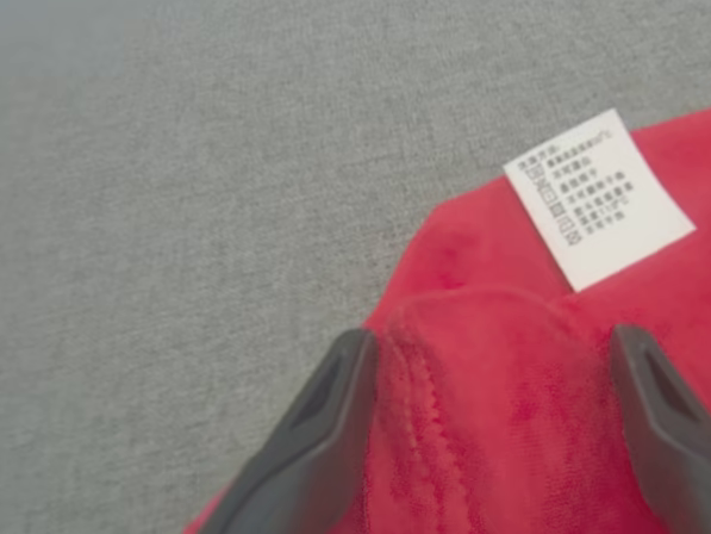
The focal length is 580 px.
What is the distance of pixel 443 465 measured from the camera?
0.297ft

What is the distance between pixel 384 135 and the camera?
15.0 cm

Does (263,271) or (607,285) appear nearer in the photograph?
(607,285)

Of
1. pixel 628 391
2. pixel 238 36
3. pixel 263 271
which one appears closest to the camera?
pixel 628 391

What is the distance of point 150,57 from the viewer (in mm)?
210

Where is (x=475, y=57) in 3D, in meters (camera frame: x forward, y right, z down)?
(0.163, 0.033, -0.059)

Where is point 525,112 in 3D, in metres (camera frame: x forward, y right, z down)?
(0.141, 0.042, -0.039)

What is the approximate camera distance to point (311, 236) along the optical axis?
0.135 meters

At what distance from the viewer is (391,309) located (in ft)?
0.360

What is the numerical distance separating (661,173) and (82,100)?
172 millimetres

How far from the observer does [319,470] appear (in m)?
0.078

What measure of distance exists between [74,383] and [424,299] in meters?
0.071

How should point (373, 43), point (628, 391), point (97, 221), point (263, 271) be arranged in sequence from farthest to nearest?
1. point (373, 43)
2. point (97, 221)
3. point (263, 271)
4. point (628, 391)

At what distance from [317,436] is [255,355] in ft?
0.131

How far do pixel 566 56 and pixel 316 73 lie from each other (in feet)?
0.233

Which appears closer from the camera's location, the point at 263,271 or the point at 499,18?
the point at 263,271

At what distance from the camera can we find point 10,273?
0.155 meters

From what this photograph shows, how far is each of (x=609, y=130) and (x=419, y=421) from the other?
6.6 cm

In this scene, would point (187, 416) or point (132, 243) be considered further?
point (132, 243)

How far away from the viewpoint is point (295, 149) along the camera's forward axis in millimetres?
155

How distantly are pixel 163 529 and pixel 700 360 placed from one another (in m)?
0.094

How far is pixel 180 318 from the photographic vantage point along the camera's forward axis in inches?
5.12

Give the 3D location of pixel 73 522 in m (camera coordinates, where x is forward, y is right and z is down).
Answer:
(0.109, -0.047, 0.043)
